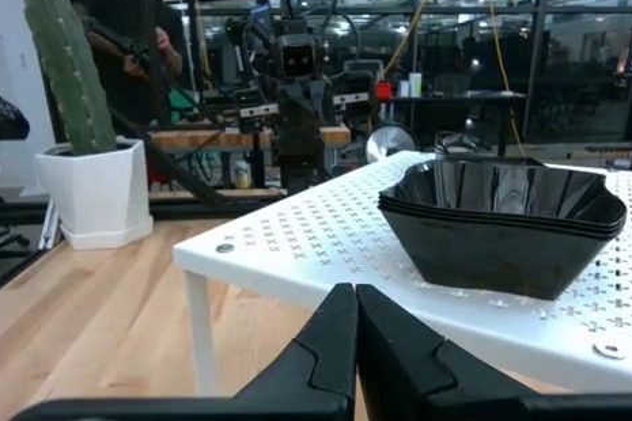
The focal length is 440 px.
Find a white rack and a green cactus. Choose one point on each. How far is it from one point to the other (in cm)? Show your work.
White rack: at (612, 338), depth ≈ 15.1 cm
Green cactus: at (49, 15), depth ≈ 56.5 cm
Gap across the image ≈ 55.5 cm
Depth gap = 56.5 − 15.1 = 41.4 cm
Total distance = √(gap across the image² + depth gap²) = √(55.5² + 41.4²) = 69.2 cm
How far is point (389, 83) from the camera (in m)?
3.788
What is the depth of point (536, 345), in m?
0.149
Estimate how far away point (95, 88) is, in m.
0.617
